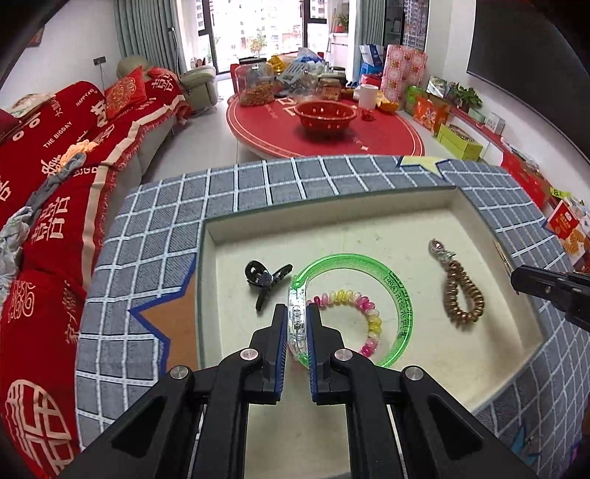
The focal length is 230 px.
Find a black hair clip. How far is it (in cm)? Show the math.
Pixel: (264, 276)
Edges: (246, 266), (273, 287)
Apparent span = √((273 − 246)² + (287 − 266)²) = 34 px
True span ≈ 2.5 cm
Depth = focal length × true span ÷ apparent span = 230 × 2.5 ÷ 34 = 16.9 cm
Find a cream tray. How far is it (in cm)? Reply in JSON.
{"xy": [332, 208], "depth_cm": 20.9}
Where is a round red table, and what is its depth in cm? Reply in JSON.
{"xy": [295, 139], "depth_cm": 57.9}
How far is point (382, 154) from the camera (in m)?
0.535
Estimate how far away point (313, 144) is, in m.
0.558
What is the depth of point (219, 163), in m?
1.283
